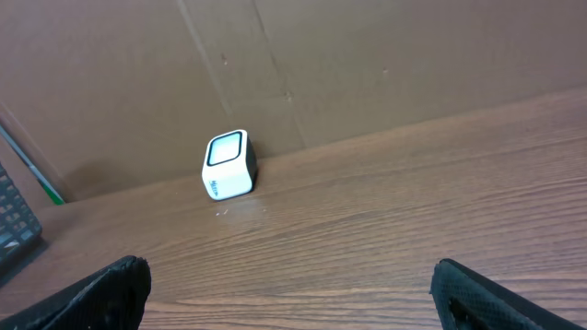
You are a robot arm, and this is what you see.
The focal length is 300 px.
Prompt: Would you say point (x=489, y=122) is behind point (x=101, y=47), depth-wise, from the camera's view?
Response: nope

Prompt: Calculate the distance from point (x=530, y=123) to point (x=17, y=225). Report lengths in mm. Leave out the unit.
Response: 950

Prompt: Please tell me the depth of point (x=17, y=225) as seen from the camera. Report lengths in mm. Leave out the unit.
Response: 599

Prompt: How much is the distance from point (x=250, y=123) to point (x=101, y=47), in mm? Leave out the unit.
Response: 357

